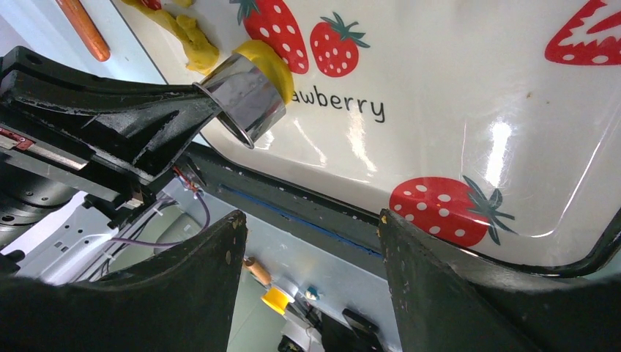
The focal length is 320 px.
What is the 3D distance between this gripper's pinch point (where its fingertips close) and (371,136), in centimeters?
9.0

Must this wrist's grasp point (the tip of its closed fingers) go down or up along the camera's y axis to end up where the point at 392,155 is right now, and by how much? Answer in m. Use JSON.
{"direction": "up", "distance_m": 0.032}

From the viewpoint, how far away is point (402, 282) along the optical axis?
11.0 cm

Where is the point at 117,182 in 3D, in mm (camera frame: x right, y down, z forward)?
(-135, 4, 216)

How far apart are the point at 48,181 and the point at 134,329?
0.20 m

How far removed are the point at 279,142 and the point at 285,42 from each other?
11.4cm

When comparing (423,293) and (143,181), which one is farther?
(143,181)

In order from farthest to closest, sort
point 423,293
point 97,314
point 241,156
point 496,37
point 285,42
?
point 241,156 > point 285,42 > point 496,37 > point 423,293 > point 97,314

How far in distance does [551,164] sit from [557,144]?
13mm

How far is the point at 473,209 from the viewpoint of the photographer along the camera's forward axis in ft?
0.69

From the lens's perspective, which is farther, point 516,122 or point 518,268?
point 518,268

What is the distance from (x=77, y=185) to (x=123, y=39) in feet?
0.71

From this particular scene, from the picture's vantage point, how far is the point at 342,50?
6.96 inches

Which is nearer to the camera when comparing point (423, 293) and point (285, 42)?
point (423, 293)

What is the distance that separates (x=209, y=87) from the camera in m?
0.20

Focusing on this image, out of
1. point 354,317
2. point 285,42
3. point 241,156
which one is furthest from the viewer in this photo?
point 354,317

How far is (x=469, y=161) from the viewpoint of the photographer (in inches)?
7.13

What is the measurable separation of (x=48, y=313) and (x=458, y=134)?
17.9cm

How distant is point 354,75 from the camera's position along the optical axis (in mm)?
185

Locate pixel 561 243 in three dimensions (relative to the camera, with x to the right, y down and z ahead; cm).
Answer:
(14.4, 3.8, 18.1)

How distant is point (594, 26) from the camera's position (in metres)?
0.11

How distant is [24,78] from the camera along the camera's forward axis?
16.7cm

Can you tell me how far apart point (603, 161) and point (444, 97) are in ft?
0.24

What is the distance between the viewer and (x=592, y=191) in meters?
0.15

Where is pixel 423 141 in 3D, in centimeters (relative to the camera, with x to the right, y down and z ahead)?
(6.7, -2.2, 19.1)

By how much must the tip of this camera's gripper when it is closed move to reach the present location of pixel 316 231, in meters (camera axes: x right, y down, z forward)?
(0.005, 0.052, 0.258)

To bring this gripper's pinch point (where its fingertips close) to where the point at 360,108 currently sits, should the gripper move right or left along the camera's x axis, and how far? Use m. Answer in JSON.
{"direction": "right", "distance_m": 0.031}
